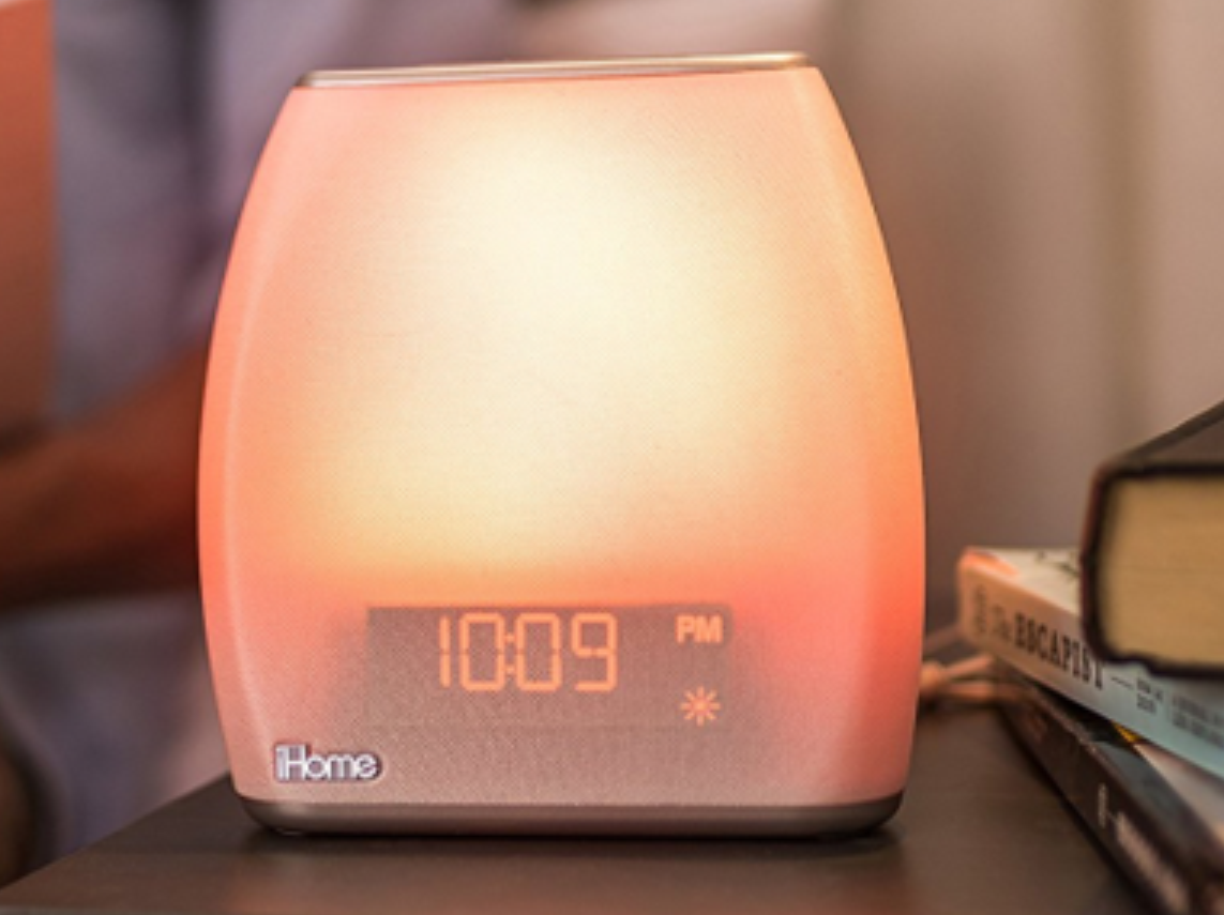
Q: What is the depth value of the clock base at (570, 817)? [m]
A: 0.652 meters
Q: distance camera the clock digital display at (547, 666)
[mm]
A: 652 millimeters
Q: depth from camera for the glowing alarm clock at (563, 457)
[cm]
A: 64.9 centimeters
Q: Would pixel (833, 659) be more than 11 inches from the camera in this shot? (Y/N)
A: Y
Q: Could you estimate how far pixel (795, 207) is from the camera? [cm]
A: 65.2 centimeters
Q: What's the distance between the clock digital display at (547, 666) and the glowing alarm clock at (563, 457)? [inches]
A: 1.8 inches
